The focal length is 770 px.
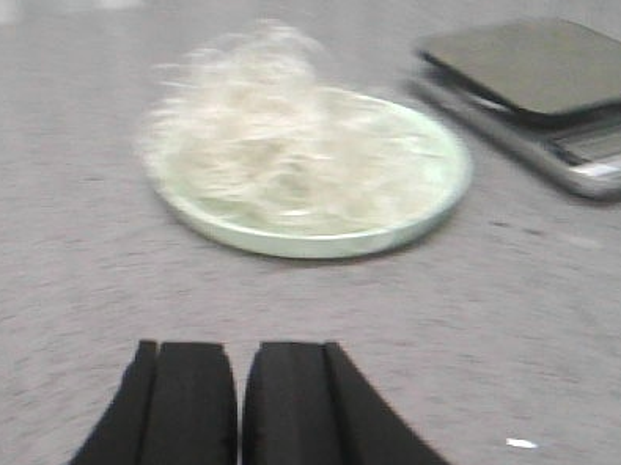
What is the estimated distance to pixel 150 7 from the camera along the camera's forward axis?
0.770m

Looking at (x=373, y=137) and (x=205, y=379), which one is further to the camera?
(x=373, y=137)

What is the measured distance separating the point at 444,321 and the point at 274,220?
96 mm

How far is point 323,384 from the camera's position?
0.350ft

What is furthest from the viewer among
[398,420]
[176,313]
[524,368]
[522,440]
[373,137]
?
[373,137]

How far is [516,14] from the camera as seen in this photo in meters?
0.743

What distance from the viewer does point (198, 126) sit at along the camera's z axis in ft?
1.307

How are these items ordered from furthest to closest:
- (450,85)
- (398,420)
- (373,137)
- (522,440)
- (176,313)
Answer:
(450,85)
(373,137)
(176,313)
(522,440)
(398,420)

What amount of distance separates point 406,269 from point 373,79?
251 millimetres

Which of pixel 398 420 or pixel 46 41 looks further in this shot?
pixel 46 41

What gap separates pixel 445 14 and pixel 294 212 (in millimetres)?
427

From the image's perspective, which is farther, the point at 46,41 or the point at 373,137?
the point at 46,41

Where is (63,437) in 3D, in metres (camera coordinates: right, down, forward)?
(-0.098, 0.081, 0.301)

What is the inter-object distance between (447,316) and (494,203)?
11.1cm

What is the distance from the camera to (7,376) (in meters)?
0.328

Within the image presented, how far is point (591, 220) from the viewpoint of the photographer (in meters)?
0.440

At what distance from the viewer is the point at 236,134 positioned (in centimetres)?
38.7

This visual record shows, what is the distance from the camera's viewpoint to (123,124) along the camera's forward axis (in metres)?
0.540

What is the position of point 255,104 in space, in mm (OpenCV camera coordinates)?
(-28, -66, 393)

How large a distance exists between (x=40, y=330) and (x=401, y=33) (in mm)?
463

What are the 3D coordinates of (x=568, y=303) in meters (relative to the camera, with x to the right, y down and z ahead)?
(0.121, 0.034, 0.379)

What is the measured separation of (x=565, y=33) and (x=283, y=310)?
0.346 metres

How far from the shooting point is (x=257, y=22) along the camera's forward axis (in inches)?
28.62
